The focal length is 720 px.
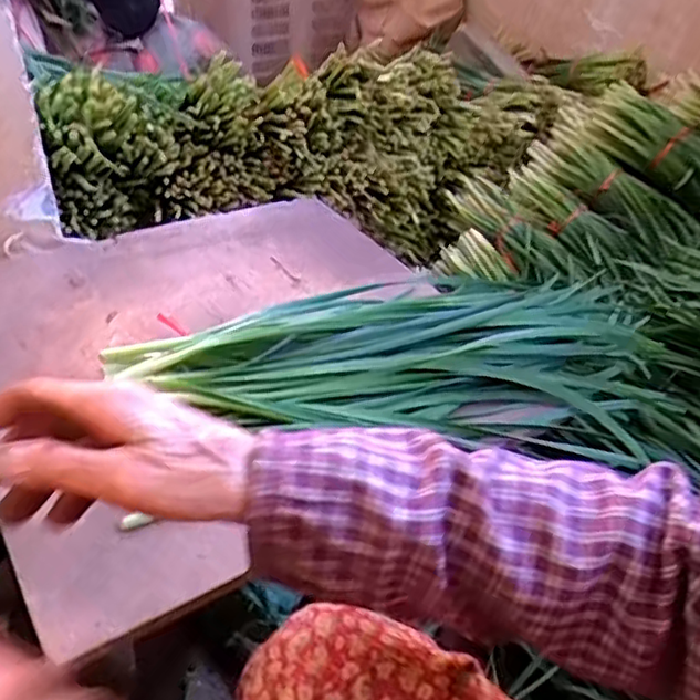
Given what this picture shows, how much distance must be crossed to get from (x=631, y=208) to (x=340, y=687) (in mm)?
1221

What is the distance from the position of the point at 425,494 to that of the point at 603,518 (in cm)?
8.2

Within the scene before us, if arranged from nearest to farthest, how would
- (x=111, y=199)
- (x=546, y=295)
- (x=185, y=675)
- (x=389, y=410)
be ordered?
(x=389, y=410) → (x=546, y=295) → (x=185, y=675) → (x=111, y=199)

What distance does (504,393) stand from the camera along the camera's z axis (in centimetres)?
59.2

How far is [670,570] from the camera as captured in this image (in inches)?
12.57

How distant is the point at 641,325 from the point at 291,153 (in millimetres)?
599

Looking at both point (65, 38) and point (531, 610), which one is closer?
point (531, 610)

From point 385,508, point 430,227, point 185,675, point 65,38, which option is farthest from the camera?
point 65,38

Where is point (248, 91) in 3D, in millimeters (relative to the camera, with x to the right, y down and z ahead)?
(-151, -385, 1070)

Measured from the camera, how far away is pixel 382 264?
80.1cm

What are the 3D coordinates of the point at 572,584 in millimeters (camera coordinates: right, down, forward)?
(100, 105, 323)

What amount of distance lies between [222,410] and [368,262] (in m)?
0.336

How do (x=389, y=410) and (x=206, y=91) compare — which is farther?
(x=206, y=91)

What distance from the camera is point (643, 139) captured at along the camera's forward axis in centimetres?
158.4

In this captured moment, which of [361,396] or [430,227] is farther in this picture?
[430,227]

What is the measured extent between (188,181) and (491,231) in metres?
0.511

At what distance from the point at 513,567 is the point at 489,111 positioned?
4.673 ft

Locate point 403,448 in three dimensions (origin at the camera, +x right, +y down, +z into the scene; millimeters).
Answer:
(26, 47, 346)

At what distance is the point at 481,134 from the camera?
149.9 cm

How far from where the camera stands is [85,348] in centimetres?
61.2

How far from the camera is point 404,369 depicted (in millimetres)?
573

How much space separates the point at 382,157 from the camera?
1219 mm

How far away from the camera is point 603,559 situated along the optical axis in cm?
32.2
